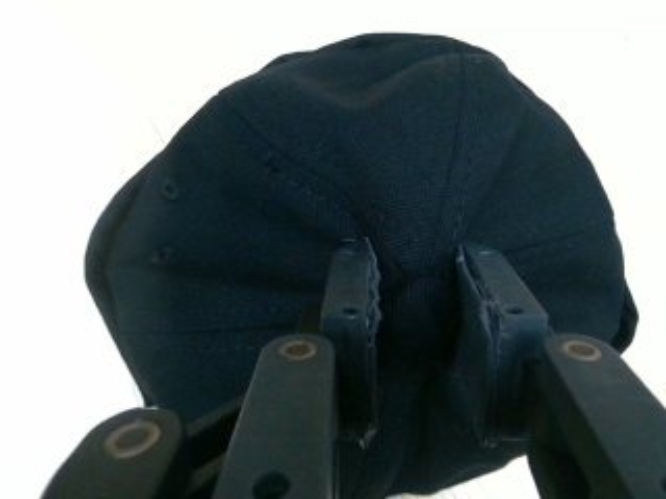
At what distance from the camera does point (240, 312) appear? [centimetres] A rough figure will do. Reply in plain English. The camera sees point (240, 312) at a depth of 12 cm.
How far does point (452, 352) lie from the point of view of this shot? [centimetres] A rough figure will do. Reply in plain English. Along the camera's viewing axis, point (452, 352) is 10 cm out.
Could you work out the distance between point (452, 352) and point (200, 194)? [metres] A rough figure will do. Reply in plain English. Between point (452, 352) and point (200, 194), the distance is 0.08 m.
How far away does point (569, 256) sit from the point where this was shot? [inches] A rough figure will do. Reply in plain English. The z-distance from the camera to point (569, 256) is 5 in.
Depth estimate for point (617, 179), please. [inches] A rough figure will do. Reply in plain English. Point (617, 179) appears at a camera distance of 8 in.
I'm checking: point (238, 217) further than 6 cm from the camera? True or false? True
